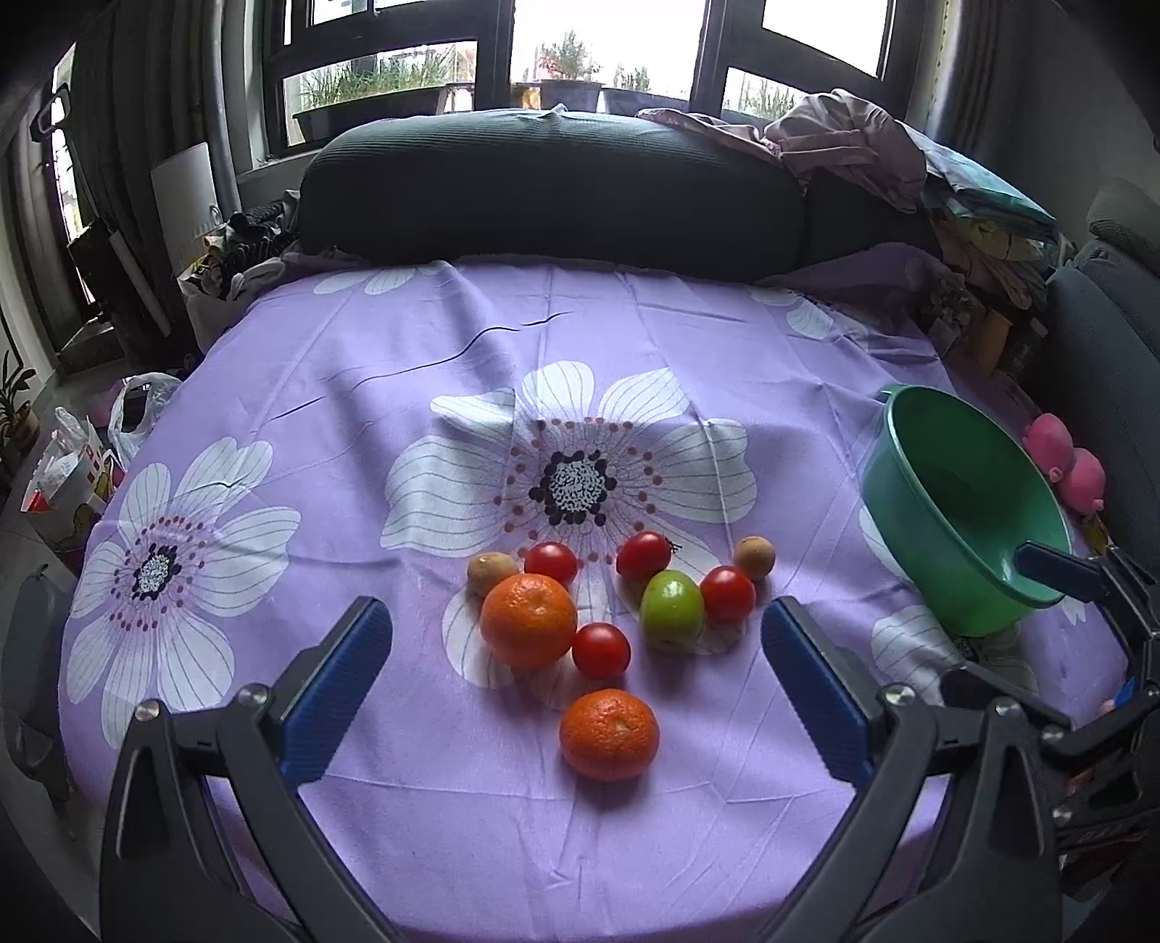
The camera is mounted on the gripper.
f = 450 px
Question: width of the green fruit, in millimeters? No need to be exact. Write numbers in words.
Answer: Thirty-one millimetres

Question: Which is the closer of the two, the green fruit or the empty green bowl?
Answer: The green fruit

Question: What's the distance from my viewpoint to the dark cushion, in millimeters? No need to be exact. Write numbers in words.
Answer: Four hundred ninety-four millimetres

